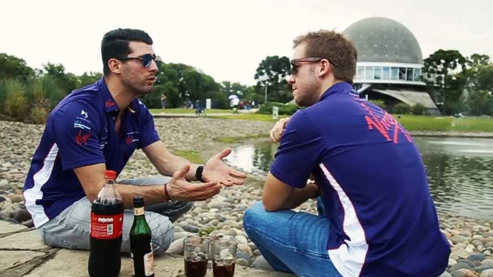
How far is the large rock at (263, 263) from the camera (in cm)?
330.4
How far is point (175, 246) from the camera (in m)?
3.539
